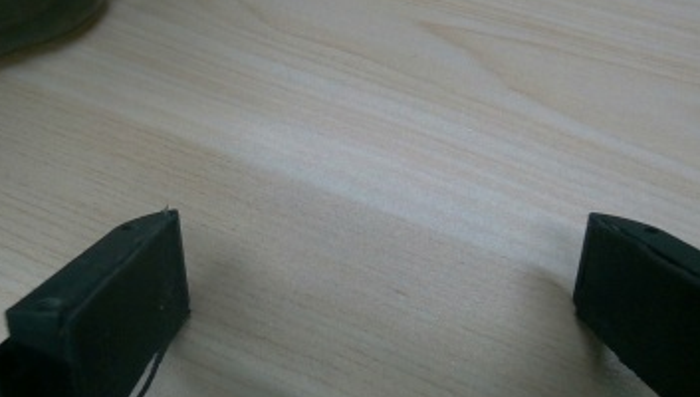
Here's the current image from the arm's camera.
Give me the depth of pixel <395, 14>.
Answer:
14.5 cm
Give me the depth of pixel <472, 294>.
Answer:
10.1 cm
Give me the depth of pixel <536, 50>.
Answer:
13.8 cm
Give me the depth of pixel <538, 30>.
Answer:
14.3 cm
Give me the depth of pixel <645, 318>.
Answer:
7.1 cm
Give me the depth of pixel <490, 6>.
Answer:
14.8 cm
